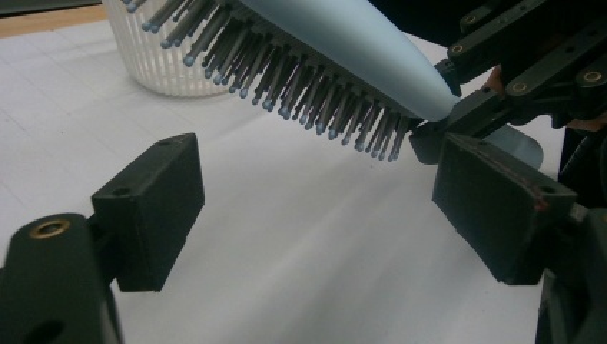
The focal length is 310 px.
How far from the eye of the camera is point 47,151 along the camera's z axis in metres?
0.21

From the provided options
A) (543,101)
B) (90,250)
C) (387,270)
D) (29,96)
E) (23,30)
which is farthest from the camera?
(23,30)

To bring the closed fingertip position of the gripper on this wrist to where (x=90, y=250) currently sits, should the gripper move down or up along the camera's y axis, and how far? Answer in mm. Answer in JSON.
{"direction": "down", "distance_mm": 20}

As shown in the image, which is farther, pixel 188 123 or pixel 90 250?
pixel 188 123

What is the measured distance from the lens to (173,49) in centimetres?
24.5

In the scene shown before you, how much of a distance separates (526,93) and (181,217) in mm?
136

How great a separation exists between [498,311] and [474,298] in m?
0.01

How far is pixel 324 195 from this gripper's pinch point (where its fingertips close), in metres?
0.12

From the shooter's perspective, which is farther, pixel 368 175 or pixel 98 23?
pixel 98 23

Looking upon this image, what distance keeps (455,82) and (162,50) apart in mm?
214

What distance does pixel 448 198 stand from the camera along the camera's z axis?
100mm

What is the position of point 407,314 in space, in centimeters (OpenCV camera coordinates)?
(5.8, 8.0, 17.4)

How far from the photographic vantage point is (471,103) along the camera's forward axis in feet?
0.44

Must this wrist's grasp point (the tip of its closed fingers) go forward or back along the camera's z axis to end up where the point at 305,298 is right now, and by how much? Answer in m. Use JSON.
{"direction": "forward", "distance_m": 0.062}

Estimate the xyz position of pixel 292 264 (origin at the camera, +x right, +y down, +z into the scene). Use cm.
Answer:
(-0.7, 5.4, 18.4)

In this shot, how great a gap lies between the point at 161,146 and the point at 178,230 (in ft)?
0.08

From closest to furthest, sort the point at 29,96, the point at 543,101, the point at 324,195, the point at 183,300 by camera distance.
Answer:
the point at 543,101
the point at 183,300
the point at 324,195
the point at 29,96

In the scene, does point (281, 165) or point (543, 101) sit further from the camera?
point (281, 165)

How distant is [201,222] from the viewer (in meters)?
0.19

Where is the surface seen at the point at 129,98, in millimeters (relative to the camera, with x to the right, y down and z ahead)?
(-153, -65, 271)

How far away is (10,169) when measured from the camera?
19.8 centimetres

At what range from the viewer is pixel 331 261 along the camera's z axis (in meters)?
0.19

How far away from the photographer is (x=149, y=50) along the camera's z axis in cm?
24.6

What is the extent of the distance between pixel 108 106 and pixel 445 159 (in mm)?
267

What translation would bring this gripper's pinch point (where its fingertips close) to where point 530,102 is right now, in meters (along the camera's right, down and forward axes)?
(0.088, -0.024, 0.018)

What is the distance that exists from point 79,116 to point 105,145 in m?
0.04

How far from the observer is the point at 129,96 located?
272 millimetres
